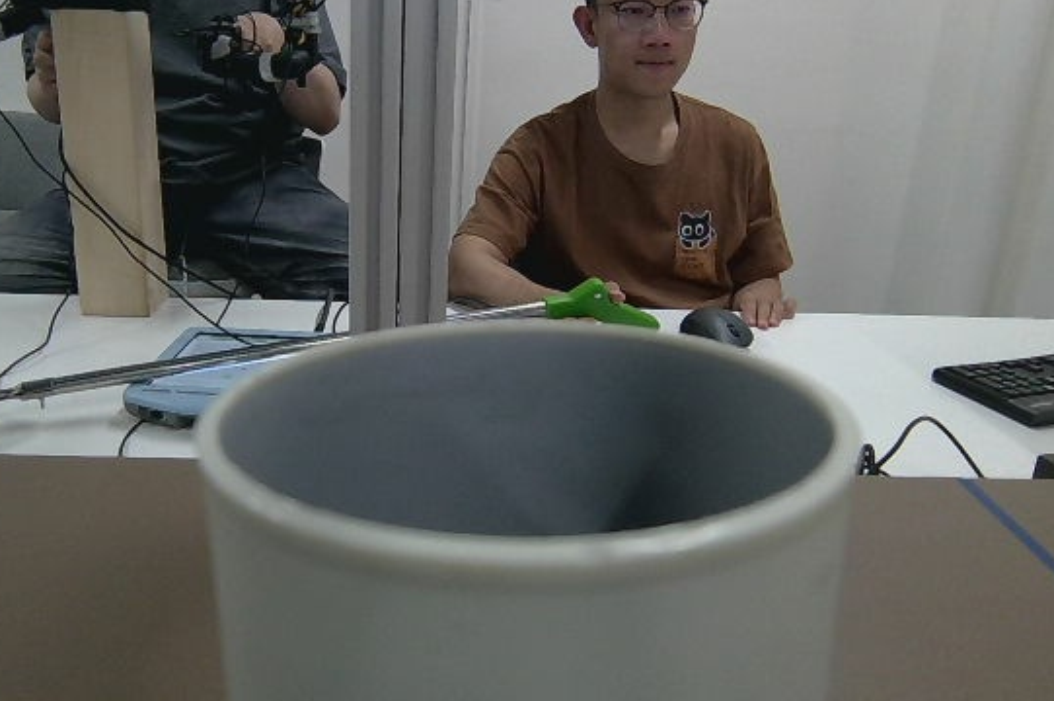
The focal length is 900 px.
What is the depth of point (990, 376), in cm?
106.2
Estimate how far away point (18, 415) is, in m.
0.92
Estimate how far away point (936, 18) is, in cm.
237.0
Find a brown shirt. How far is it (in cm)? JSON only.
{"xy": [682, 230], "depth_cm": 146.8}
